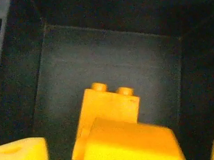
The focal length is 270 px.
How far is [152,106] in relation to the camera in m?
0.189

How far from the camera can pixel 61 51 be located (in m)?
0.188

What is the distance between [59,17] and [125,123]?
79 millimetres

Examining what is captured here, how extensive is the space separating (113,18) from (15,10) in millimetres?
62

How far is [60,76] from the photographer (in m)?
0.186

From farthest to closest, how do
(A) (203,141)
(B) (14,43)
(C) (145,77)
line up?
1. (C) (145,77)
2. (A) (203,141)
3. (B) (14,43)

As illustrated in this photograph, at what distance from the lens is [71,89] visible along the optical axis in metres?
0.186

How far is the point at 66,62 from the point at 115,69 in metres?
0.034

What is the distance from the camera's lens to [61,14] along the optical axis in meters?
0.164

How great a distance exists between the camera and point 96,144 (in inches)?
4.34

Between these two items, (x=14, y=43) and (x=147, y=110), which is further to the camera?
(x=147, y=110)

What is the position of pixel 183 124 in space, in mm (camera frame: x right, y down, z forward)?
(51, 30, 182)

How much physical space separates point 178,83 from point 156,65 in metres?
0.020

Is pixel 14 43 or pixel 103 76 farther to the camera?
pixel 103 76

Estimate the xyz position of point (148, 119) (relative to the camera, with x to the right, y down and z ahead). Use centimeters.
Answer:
(2.9, 2.6, 18.8)

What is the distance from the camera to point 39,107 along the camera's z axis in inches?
7.22

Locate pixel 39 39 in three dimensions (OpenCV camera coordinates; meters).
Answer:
(-0.043, -0.027, 0.176)

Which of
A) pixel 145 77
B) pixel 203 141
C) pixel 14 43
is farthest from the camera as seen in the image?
pixel 145 77

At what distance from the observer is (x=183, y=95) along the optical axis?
183 millimetres

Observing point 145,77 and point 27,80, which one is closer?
point 27,80

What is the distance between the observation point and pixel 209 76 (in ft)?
0.477

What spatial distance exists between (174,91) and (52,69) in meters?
0.086

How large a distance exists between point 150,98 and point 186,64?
35mm
